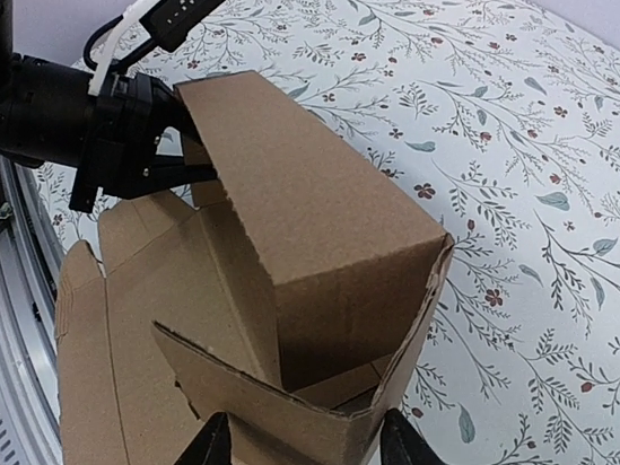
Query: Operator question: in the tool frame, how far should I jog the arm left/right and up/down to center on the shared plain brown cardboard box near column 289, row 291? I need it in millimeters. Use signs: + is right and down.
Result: (-3, -40)
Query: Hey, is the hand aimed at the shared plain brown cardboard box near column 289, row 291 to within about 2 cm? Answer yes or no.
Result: no
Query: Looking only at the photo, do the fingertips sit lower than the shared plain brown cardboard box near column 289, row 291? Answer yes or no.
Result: yes
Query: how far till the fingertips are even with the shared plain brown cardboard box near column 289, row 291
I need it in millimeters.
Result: 6
